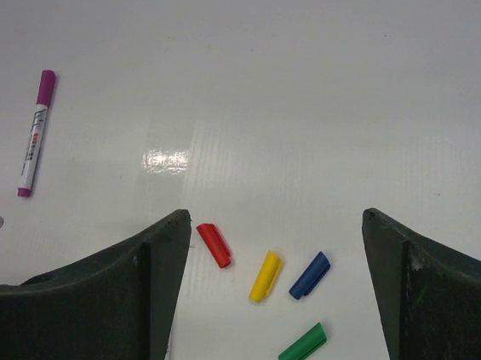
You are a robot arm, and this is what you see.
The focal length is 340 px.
Q1. Shifting my gaze from the red pen cap near 209,231 to the magenta cap near 48,76 in this shot, do my eyes move left or right?
A1. Left.

Q2. Would a block dropped immediately to the image-right of the magenta cap near 48,76 crowd the space between the magenta cap near 48,76 and the red pen cap near 209,231?
A2. Yes.

